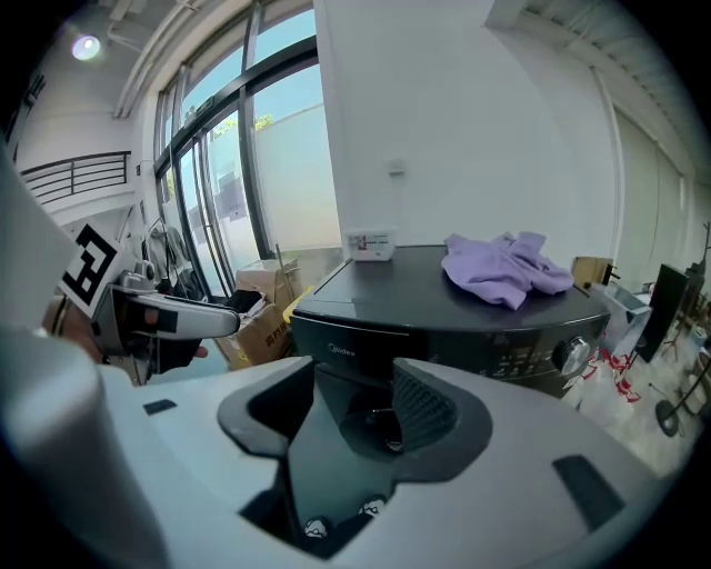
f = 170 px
1. Looking at this photo, would you say point (434, 176) is nearer to the camera than point (323, 305)?
[A] No [B] Yes
[A]
2. Could you figure out which of point (462, 217) and point (268, 346) is farther away?
[A] point (462, 217) [B] point (268, 346)
[B]
3. Pick the farther one: point (432, 396) or point (319, 237).
[A] point (319, 237) [B] point (432, 396)
[A]
